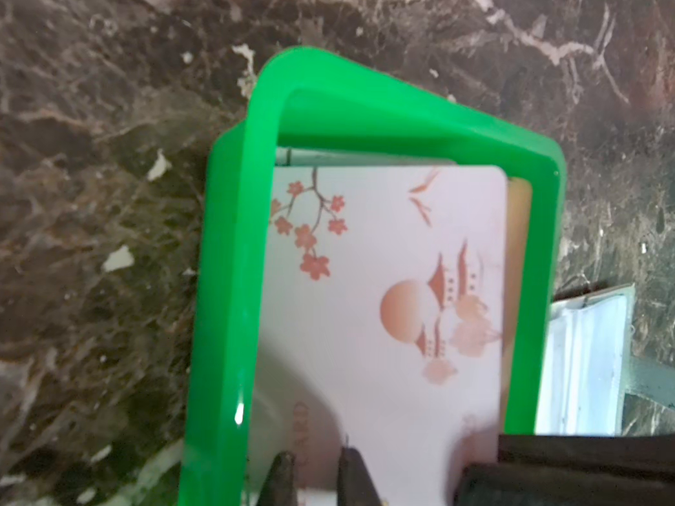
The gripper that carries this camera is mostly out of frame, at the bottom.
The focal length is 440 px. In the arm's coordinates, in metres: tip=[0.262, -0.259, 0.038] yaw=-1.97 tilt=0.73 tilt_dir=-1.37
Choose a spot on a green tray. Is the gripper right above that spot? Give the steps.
Green tray: pixel (413, 127)
Spot straight below the gripper: (308, 476)
Gap right in the picture: about 0.019 m
Gap up in the picture: about 0.070 m
Picture right, in the arm's axes = (cos(yaw), sin(yaw)) = (cos(-1.97), sin(-1.97)) = (-0.389, -0.921)
Picture up, in the arm's axes = (-sin(yaw), cos(yaw)) = (0.921, -0.389)
Move = gap right * picture right + gap up * picture up = 0.019 * (-0.389, -0.921) + 0.070 * (0.921, -0.389) = (0.057, -0.045) m
Goal = tip + move = (0.262, -0.259) + (0.057, -0.045) = (0.319, -0.304) m
Length of the move = sqrt(0.057^2 + (-0.045)^2) = 0.073 m
Lined up (within 0.02 m)? 0.073 >= 0.02, so no
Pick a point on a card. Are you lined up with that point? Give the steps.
Card: pixel (378, 361)
Spot straight below the gripper: (308, 476)
Gap right in the picture: about 0.014 m
Gap up in the picture: about 0.023 m
Picture right, in the arm's axes = (cos(yaw), sin(yaw)) = (cos(-1.97), sin(-1.97)) = (-0.389, -0.921)
Picture up, in the arm's axes = (-sin(yaw), cos(yaw)) = (0.921, -0.389)
Move = gap right * picture right + gap up * picture up = 0.014 * (-0.389, -0.921) + 0.023 * (0.921, -0.389) = (0.016, -0.022) m
Goal = tip + move = (0.262, -0.259) + (0.016, -0.022) = (0.278, -0.281) m
Length of the move = sqrt(0.016^2 + (-0.022)^2) = 0.027 m
Lined up (within 0.02 m)? 0.027 >= 0.02, so no
